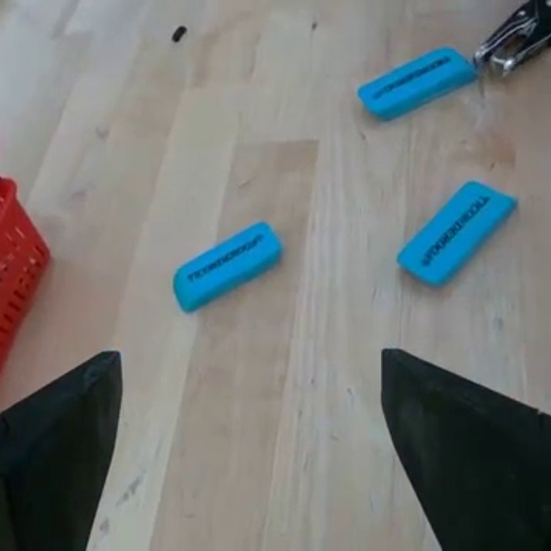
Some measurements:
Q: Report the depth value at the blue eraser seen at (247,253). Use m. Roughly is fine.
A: Roughly 0.24 m
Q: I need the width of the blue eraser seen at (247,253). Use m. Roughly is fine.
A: Roughly 0.02 m
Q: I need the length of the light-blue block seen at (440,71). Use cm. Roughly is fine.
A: Roughly 5 cm
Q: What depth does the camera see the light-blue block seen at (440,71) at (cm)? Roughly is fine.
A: Roughly 25 cm
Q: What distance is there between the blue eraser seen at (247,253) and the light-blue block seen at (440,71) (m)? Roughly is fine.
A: Roughly 0.14 m
